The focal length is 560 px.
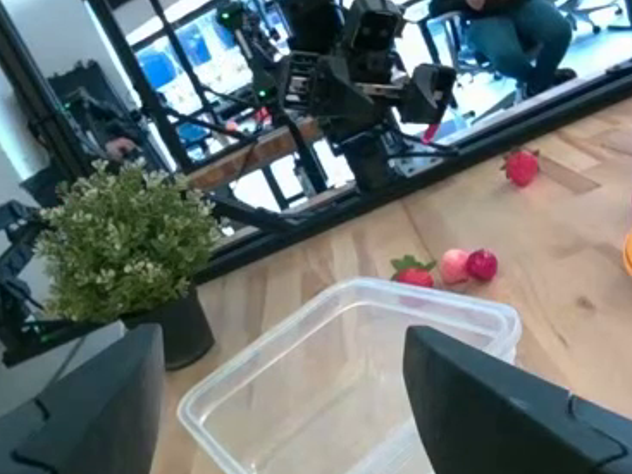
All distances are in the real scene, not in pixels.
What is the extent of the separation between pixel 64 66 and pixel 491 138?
3.855 meters

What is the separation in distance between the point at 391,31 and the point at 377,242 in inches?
8.85

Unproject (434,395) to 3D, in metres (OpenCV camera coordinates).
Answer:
(0.020, 0.027, 0.097)

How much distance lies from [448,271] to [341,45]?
0.262m

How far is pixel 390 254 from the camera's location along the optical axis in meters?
0.614

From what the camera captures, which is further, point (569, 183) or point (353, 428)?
point (569, 183)

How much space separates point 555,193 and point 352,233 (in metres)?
0.236

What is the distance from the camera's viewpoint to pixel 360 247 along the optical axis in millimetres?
665

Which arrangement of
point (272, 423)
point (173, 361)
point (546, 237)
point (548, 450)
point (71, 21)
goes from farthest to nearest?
point (71, 21) > point (173, 361) > point (546, 237) > point (272, 423) > point (548, 450)

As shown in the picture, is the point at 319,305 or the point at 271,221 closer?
the point at 319,305

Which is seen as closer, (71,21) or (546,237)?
(546,237)

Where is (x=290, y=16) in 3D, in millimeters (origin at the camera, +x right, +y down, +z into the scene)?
(-29, -233, 601)

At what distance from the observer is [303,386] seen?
434 mm

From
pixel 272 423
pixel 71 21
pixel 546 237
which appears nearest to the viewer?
pixel 272 423

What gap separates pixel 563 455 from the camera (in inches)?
2.64

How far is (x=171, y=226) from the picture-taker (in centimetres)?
50.6

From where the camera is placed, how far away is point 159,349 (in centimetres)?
9.4

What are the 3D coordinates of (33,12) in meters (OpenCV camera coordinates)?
(-1.969, -1.566, 3.730)

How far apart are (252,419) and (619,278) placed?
276 mm

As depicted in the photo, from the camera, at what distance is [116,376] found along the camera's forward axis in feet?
0.253

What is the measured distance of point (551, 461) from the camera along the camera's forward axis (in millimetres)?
69

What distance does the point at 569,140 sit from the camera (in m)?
0.691

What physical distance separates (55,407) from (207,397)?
1.059ft
